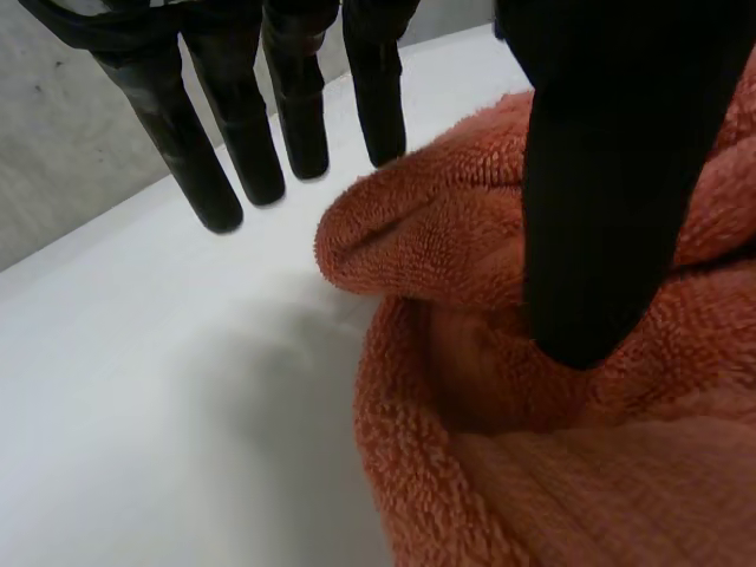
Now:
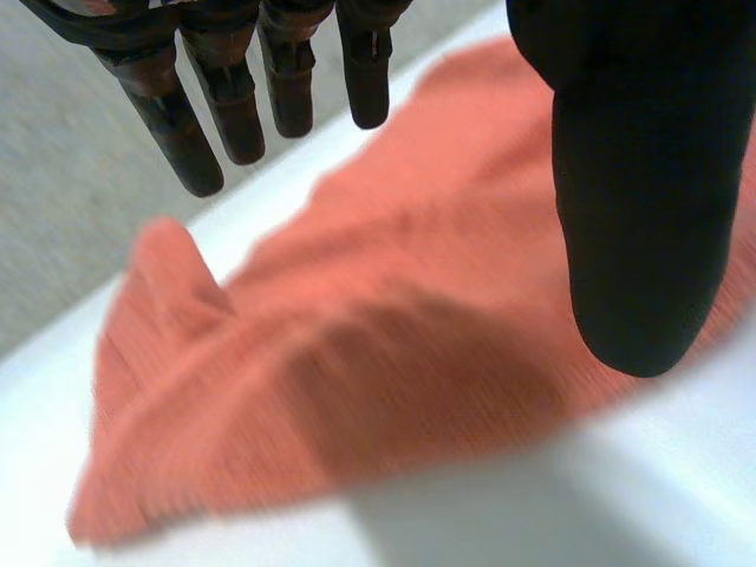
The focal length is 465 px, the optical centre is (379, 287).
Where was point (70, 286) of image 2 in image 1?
out of view
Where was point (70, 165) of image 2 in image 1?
out of view
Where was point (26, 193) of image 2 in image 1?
out of view
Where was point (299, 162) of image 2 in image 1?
[106, 229]
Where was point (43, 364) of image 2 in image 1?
out of view
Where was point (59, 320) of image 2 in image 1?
out of view
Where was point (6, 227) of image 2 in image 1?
out of view
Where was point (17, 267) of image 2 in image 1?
out of view
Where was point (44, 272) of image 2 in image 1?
out of view
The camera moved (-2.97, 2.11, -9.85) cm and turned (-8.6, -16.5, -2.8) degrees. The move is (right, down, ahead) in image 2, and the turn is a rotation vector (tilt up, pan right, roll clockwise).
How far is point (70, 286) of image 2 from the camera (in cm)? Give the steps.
In image 1: out of view, so can't triangulate
Depth by eye: about 66.0 cm
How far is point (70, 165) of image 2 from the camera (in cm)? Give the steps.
In image 1: out of view, so can't triangulate
Depth by eye: about 61.9 cm
